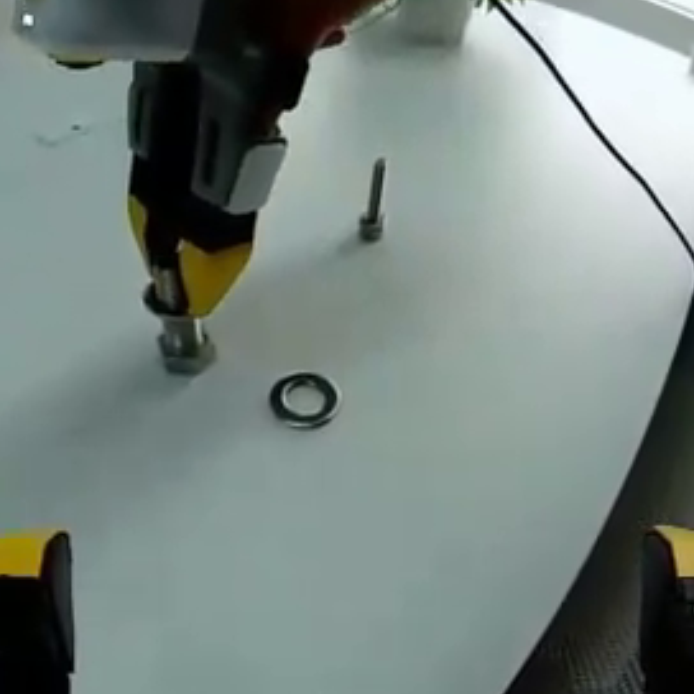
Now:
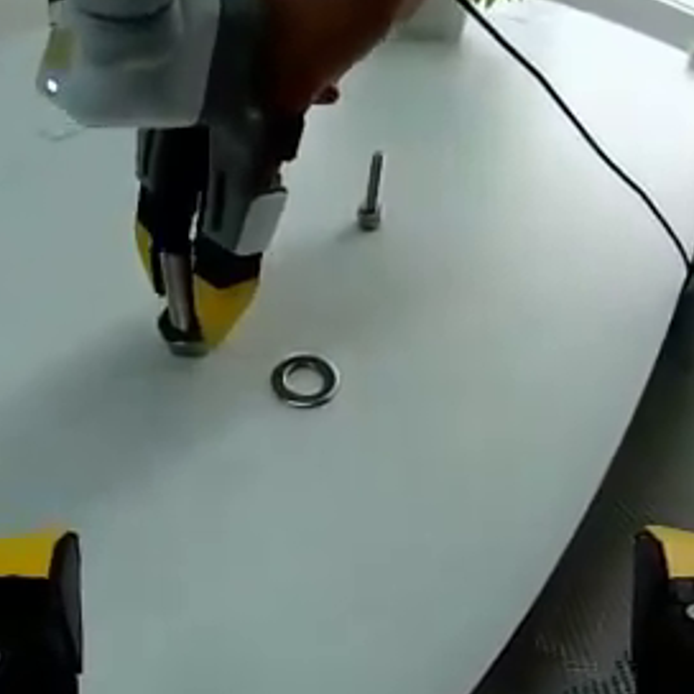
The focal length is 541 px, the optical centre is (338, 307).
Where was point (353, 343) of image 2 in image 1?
[354, 359]
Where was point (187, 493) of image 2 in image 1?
[184, 515]
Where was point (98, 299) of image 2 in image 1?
[92, 313]
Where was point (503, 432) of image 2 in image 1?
[512, 448]
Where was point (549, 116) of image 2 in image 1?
[553, 119]
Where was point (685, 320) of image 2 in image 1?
out of view
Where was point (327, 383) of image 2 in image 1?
[328, 403]
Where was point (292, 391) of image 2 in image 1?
[291, 411]
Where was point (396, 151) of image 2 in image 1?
[399, 156]
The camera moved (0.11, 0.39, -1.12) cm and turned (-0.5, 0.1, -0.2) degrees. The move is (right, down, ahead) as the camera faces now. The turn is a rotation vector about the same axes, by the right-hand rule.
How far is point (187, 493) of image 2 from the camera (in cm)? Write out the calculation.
In image 1: (184, 515)
Lens distortion: too large to triangulate
Depth ≈ 22.9 cm
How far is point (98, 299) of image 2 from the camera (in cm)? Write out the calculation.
In image 1: (92, 313)
Lens distortion: too large to triangulate
Depth ≈ 31.8 cm
